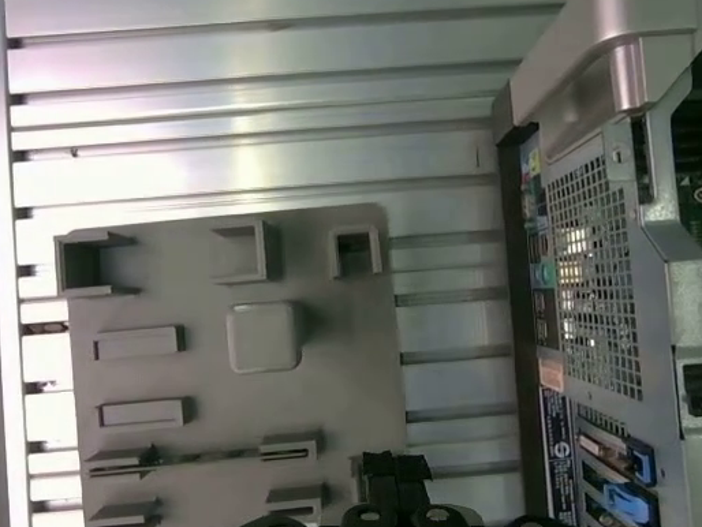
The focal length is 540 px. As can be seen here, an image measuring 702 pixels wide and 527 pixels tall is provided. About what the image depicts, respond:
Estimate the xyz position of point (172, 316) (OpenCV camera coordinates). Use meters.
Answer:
(-0.118, 0.035, 0.360)

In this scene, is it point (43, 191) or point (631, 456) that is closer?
point (631, 456)

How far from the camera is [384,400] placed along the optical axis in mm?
360

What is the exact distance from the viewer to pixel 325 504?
35.4cm

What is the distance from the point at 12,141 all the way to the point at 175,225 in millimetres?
131

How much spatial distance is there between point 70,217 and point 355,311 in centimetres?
20.6

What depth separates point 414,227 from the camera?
0.372 meters

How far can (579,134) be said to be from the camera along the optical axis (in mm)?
266

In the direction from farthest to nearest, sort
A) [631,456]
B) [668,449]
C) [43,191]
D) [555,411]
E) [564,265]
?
1. [43,191]
2. [555,411]
3. [564,265]
4. [631,456]
5. [668,449]

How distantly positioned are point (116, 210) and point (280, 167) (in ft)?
0.382

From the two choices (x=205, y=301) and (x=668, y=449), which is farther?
(x=205, y=301)

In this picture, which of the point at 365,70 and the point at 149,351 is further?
the point at 365,70

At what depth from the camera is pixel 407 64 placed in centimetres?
37.8

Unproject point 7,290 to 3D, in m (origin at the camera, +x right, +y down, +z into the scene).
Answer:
(-0.234, 0.018, 0.368)

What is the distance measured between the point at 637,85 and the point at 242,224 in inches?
8.61

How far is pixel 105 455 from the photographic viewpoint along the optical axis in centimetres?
34.6

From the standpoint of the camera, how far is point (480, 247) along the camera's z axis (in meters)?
0.372

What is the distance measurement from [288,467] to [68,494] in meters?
0.151

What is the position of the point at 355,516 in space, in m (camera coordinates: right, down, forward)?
(0.001, 0.052, 0.109)

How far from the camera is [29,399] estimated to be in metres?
0.364

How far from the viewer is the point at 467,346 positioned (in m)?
0.368

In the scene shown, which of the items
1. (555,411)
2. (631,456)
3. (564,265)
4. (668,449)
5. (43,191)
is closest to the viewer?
(668,449)

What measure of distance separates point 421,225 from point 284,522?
0.931 ft
